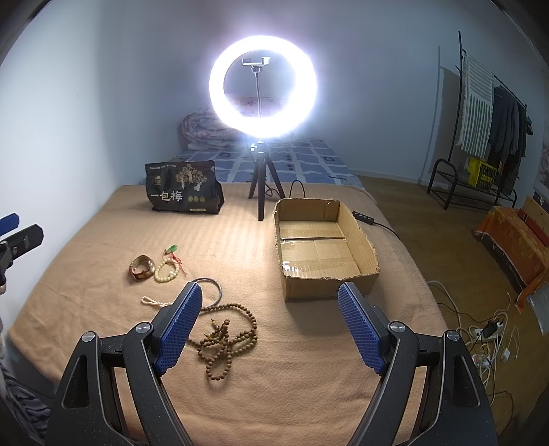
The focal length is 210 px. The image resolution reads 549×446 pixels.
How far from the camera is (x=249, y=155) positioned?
109.7 centimetres

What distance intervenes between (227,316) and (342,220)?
0.34 m

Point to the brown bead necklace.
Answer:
(226, 340)

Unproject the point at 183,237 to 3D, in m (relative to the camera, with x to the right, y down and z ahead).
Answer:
(-0.211, 0.022, 0.481)

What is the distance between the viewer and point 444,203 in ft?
4.65

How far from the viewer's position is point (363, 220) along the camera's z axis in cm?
54.4

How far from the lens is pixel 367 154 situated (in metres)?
1.69

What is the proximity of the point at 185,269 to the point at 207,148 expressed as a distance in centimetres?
104.3

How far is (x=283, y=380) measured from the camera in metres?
0.23

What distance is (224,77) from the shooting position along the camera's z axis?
0.41 m

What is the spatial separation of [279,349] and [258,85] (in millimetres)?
535

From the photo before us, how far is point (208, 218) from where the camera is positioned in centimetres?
55.3

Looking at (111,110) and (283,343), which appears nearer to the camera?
(283,343)

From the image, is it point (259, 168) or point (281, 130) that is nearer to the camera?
point (281, 130)

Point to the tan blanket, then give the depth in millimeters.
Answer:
(309,377), 230 millimeters

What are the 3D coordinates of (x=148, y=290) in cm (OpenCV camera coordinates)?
(-23.3, 11.9, 34.1)

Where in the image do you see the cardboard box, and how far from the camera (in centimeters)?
(364, 247), 38.3 centimeters

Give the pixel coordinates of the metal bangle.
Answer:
(218, 286)

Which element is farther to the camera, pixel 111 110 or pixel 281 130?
pixel 111 110

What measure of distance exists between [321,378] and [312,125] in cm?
174.2

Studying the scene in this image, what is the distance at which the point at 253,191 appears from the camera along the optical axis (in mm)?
644
